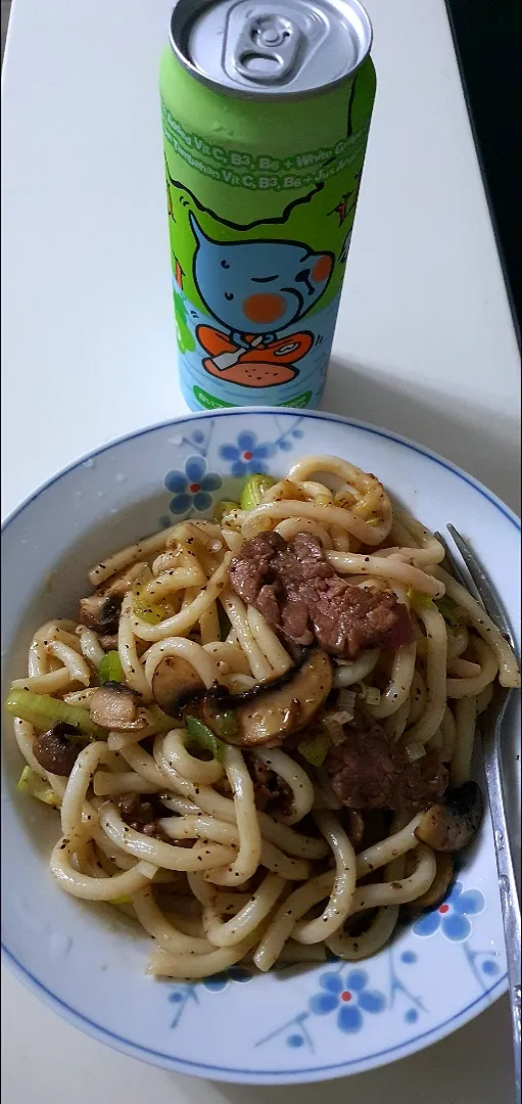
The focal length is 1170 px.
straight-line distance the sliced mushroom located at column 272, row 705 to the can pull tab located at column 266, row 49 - 0.205 meters
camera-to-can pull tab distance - 0.357 meters
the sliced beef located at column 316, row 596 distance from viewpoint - 0.402 meters
